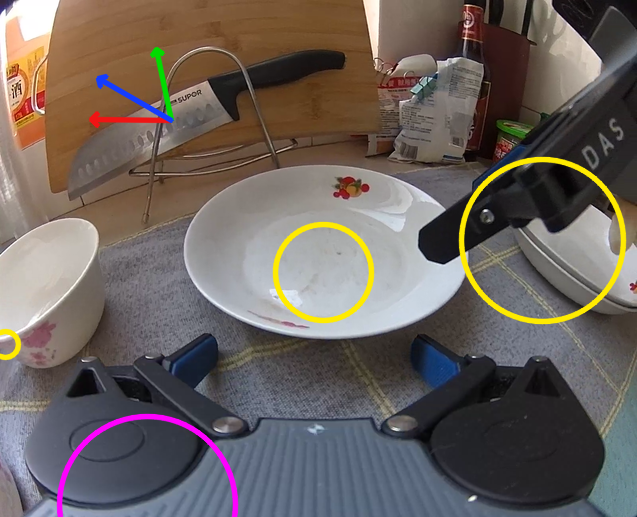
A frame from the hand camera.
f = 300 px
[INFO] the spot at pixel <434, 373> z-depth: 11.2 centimeters.
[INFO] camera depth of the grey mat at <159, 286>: 18.3 centimeters.
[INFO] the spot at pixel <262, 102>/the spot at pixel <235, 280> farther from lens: The spot at pixel <262, 102>.
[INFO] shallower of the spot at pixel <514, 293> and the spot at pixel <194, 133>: The spot at pixel <514, 293>.
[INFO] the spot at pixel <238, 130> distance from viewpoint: 24.5 centimeters.
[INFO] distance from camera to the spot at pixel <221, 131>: 24.1 centimeters.
